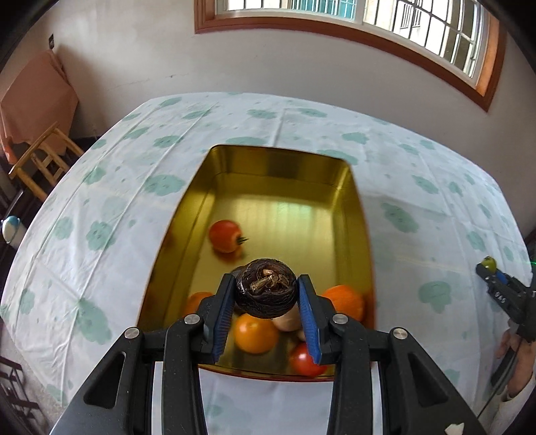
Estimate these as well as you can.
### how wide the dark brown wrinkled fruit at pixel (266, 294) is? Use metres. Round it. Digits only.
0.03

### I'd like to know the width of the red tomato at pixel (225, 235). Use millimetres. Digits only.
31

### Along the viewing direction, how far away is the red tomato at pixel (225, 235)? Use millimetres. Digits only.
189

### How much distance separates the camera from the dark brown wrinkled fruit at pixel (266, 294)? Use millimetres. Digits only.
103

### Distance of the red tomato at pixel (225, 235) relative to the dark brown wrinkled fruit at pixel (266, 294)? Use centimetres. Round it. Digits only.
10

